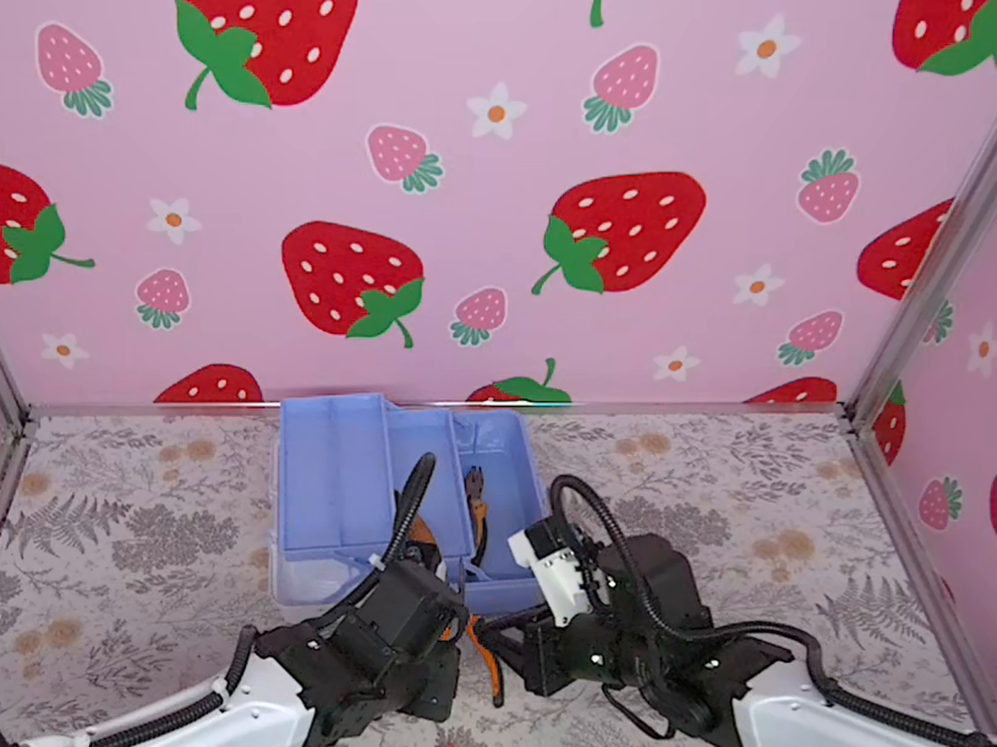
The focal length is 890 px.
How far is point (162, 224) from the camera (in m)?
1.065
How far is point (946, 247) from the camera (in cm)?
106.3
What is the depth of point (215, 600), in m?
1.048
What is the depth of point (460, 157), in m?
1.000
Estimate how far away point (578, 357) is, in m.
1.211
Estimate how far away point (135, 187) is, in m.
1.030
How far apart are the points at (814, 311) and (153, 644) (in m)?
0.926
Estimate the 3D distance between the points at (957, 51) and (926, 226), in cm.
20.4
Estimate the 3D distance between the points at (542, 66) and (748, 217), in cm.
32.4
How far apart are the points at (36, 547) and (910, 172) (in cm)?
111.6
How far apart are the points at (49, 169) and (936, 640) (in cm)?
114.0
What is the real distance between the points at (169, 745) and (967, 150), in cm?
104.4
